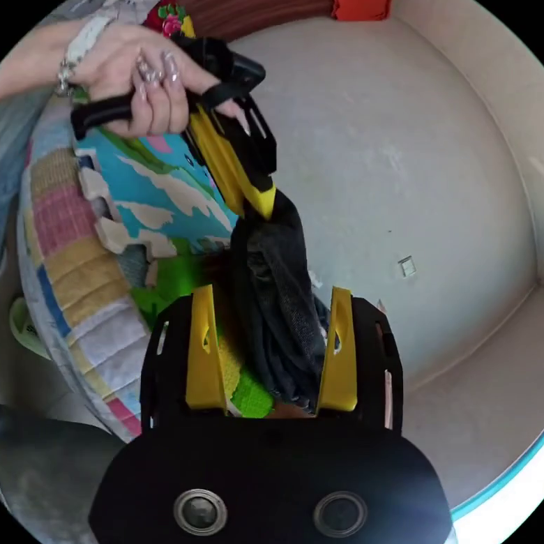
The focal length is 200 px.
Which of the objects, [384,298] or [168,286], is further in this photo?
[384,298]

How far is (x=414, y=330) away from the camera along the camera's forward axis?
41.78 inches

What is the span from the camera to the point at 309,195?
99.9 cm

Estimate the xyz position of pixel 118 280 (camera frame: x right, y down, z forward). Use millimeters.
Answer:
(-159, 6, 168)

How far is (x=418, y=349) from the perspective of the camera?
108.7 centimetres

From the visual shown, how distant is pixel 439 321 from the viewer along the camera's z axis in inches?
40.33

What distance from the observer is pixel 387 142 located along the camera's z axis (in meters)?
0.869

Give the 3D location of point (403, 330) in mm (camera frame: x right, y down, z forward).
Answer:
(856, 367, 1070)

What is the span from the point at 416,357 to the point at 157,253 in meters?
1.602

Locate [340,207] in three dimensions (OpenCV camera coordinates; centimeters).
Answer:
(36.5, -34.8, 98.9)

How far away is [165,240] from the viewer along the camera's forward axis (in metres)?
0.254

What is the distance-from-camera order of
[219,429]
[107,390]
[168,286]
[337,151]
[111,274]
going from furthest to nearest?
[337,151]
[168,286]
[111,274]
[107,390]
[219,429]

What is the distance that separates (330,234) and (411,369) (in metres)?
1.167

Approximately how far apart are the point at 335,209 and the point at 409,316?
81.1 centimetres

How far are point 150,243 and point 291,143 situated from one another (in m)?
1.023

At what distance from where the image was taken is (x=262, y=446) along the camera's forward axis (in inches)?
1.55

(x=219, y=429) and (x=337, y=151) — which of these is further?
(x=337, y=151)

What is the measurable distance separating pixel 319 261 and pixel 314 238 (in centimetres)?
13.1

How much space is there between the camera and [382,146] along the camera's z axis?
34.65 inches

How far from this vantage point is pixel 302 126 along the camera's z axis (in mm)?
928

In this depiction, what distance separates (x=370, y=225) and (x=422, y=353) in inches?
39.37

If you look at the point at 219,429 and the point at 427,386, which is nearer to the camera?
the point at 219,429

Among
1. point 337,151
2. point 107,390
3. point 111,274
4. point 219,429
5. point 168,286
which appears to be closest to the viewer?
point 219,429
